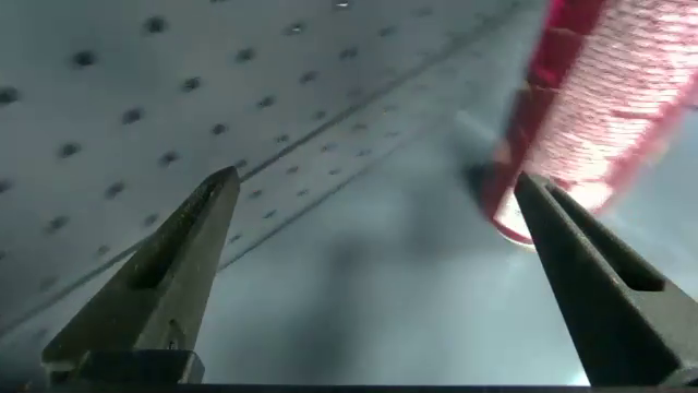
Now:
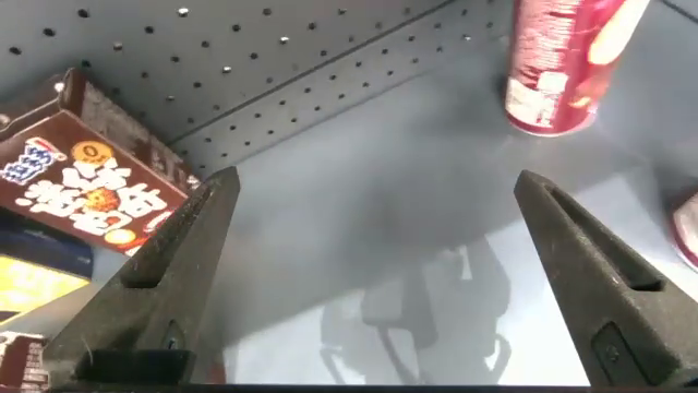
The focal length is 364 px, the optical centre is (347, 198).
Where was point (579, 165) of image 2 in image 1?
hidden
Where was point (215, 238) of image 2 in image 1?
on the gripper
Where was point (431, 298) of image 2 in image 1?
out of view
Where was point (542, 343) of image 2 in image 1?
out of view
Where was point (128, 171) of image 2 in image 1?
out of view
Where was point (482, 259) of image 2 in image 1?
out of view
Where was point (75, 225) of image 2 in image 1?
out of view
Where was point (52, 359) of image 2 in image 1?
on the gripper
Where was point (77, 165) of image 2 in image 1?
out of view
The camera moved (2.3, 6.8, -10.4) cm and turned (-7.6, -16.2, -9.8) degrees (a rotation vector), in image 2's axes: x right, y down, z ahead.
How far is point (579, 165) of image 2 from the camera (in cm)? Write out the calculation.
Same point in image 1: hidden, so can't triangulate
Estimated depth ≈ 25.6 cm
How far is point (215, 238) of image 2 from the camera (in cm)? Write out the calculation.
Same point in image 1: it moves with the camera, so can't triangulate
Estimated depth ≈ 10.7 cm
